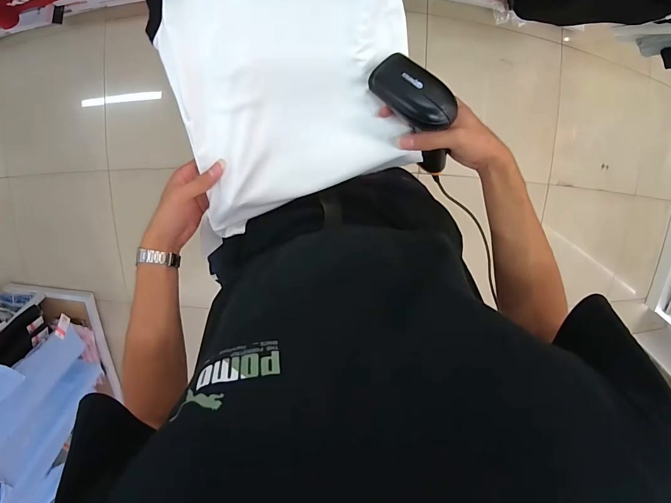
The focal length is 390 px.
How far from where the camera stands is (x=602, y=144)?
1.289m

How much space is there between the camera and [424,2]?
1.068 meters

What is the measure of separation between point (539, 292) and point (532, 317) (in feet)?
0.099

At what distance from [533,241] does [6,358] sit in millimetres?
1365

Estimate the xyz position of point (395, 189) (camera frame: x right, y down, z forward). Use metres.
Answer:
(0.089, -0.091, 0.562)

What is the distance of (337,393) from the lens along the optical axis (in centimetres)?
32.5

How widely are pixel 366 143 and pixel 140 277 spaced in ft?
1.060

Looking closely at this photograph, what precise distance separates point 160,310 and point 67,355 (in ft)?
3.193

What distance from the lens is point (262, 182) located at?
469 mm

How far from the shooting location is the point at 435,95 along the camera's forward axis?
383mm

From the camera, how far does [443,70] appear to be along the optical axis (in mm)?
1197

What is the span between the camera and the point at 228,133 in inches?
16.68

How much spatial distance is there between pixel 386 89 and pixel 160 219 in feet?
1.002

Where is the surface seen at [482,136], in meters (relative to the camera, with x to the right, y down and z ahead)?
(0.171, -0.131, 0.408)

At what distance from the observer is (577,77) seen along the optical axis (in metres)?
1.179

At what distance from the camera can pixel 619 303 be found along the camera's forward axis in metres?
1.500

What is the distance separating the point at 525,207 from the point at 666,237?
1793 millimetres

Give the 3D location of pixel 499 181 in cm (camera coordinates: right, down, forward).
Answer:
(19.7, -8.2, 42.6)
